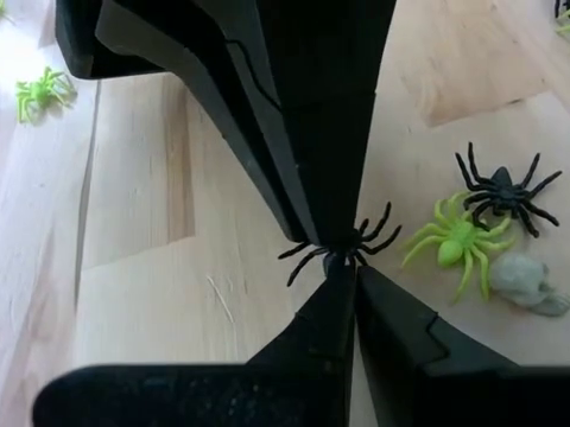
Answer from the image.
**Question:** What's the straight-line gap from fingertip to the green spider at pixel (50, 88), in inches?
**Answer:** 7.2 in

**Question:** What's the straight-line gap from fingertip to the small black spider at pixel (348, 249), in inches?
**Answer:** 0.4 in

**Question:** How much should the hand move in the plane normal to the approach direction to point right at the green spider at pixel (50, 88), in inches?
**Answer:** left by 5.6 in / up by 2.0 in

